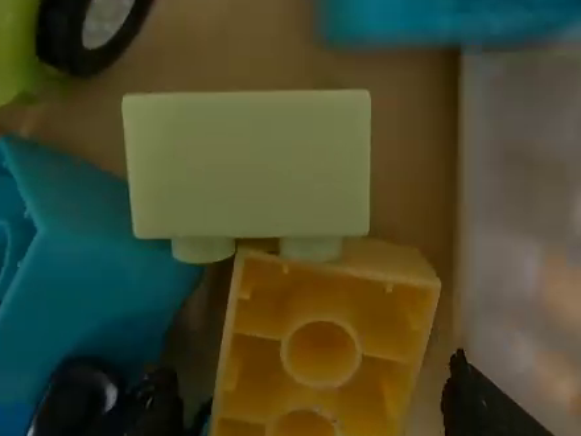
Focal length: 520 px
Q: What offset, measured in the gripper's frame, separates the fingertips from the pale yellow-green block at pixel [247, 165], in centimetres? Roughly is fine.
A: 1 left; 5 up; 1 back
Q: how far away is the yellow block at pixel [312, 382] from the camera in this shot
(in centimetres) Roughly is fine.
A: 8
